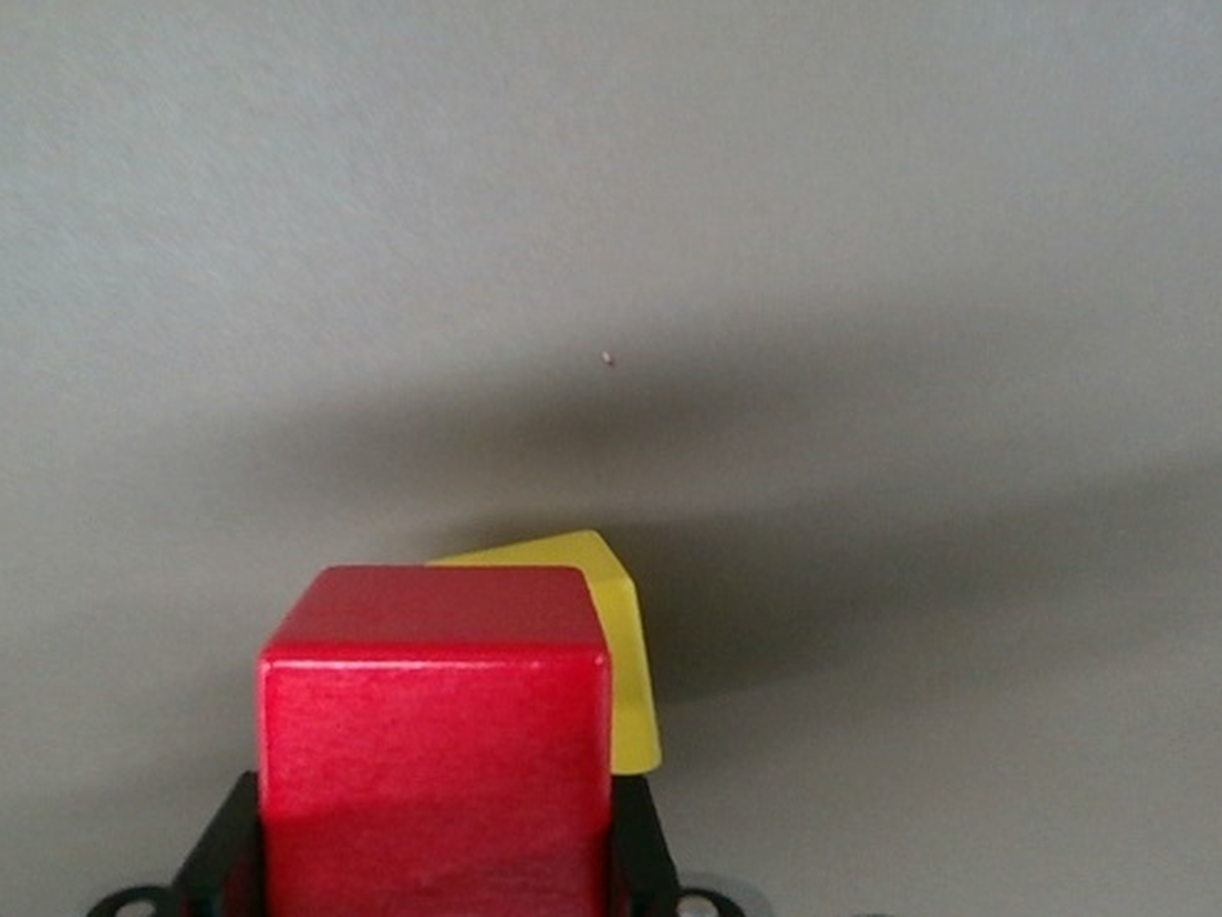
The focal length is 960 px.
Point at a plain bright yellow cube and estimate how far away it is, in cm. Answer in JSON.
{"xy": [633, 754], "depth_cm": 24.5}
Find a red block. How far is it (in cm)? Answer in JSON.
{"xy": [435, 697], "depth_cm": 13.7}
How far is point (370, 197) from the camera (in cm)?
24.8
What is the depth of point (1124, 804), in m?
0.305
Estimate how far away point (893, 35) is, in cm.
25.3
